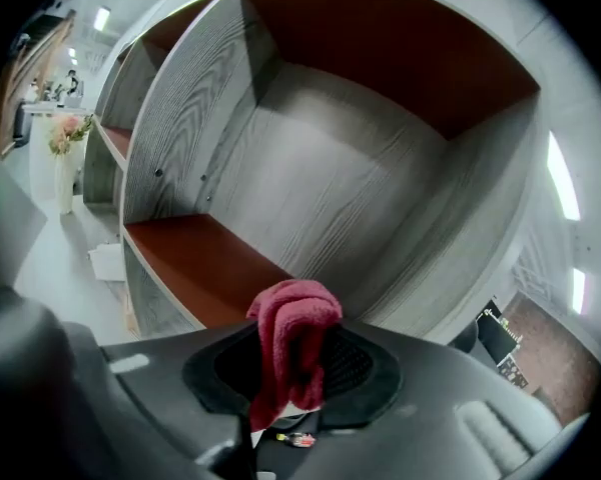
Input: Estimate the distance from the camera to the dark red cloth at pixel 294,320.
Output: About 6.8 cm.
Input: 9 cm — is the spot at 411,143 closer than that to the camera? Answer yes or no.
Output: No.
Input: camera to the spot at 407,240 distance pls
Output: About 16.3 cm.
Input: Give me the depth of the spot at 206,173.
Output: About 17.8 cm.
